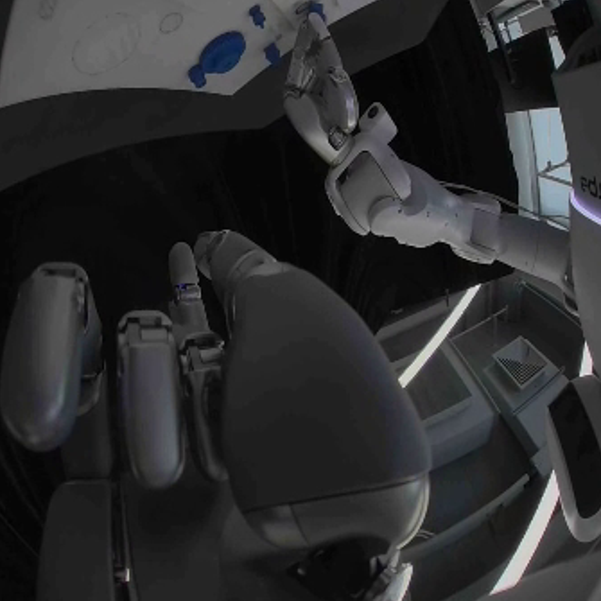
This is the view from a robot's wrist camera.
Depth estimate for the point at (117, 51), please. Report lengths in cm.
12.1 cm.
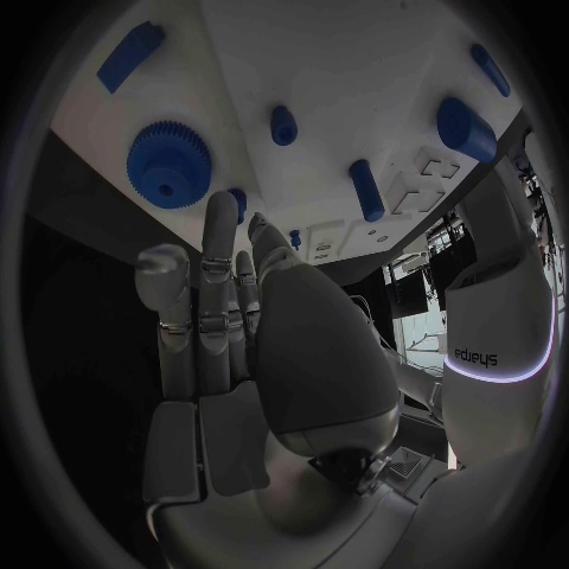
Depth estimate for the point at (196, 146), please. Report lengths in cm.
7.6 cm.
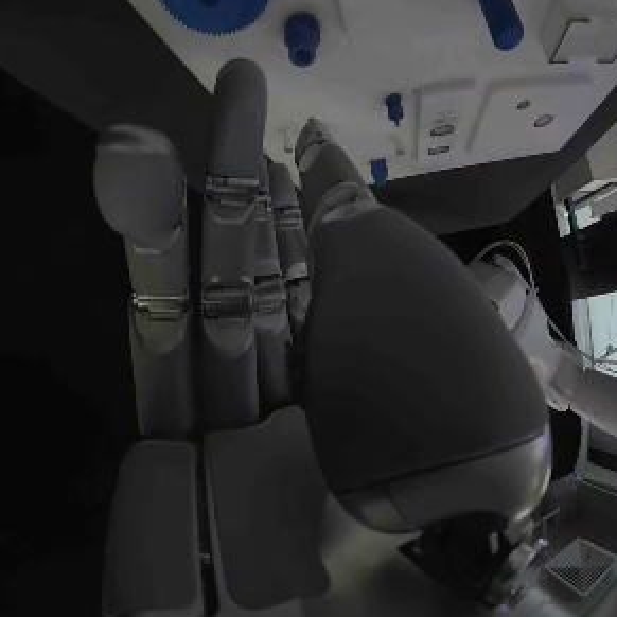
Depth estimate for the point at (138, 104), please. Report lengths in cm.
19.3 cm.
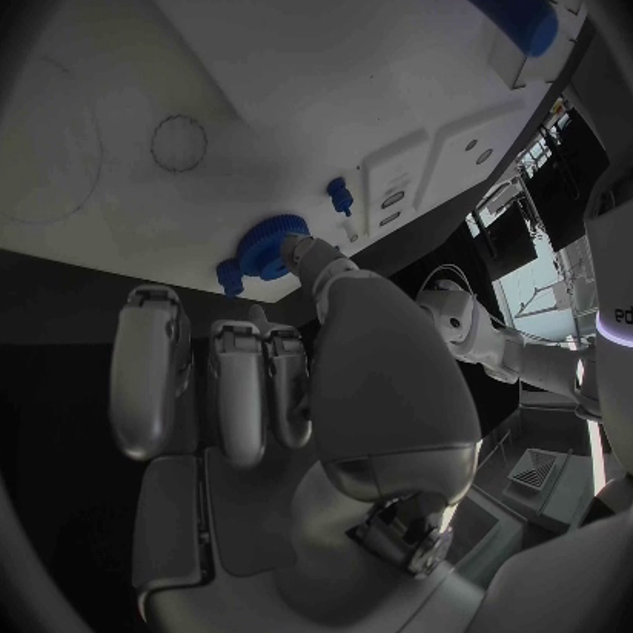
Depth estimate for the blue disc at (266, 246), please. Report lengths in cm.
14.2 cm.
